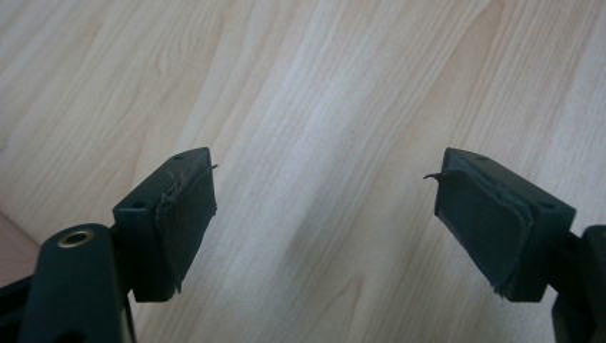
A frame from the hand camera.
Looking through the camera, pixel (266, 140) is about 15.0 centimetres away.
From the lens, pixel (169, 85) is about 17.9 centimetres away.
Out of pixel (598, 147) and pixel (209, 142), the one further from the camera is pixel (209, 142).
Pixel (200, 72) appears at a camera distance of 17.6 centimetres.
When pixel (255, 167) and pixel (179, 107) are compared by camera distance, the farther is pixel (179, 107).
